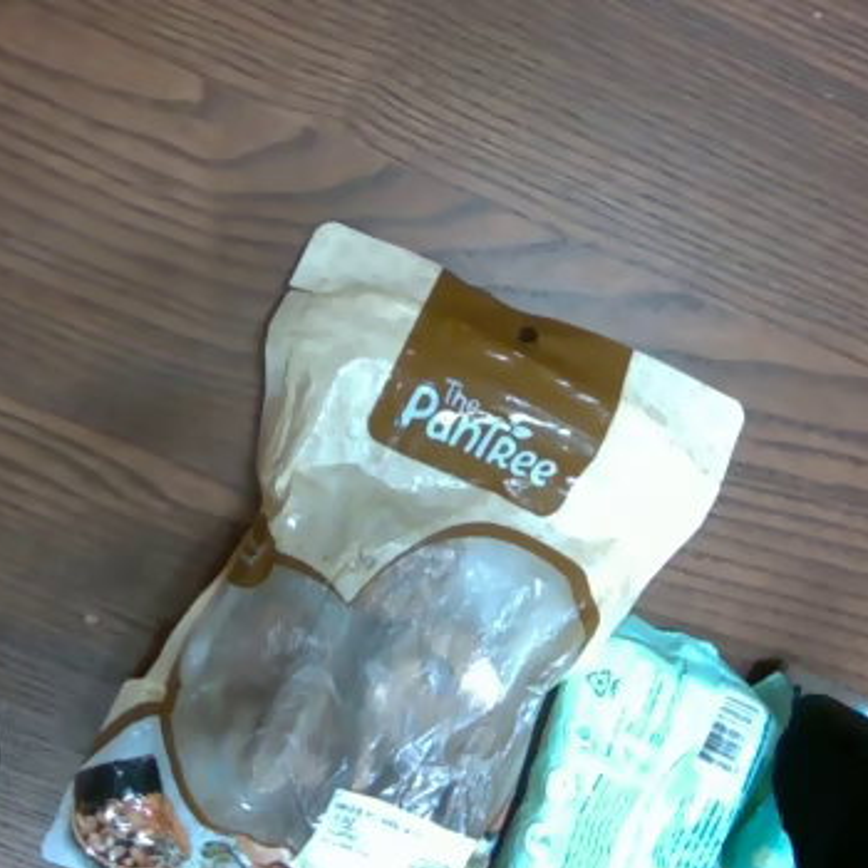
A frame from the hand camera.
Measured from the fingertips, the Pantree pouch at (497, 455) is 0.164m away.
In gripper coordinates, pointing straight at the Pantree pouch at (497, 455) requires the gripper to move down.
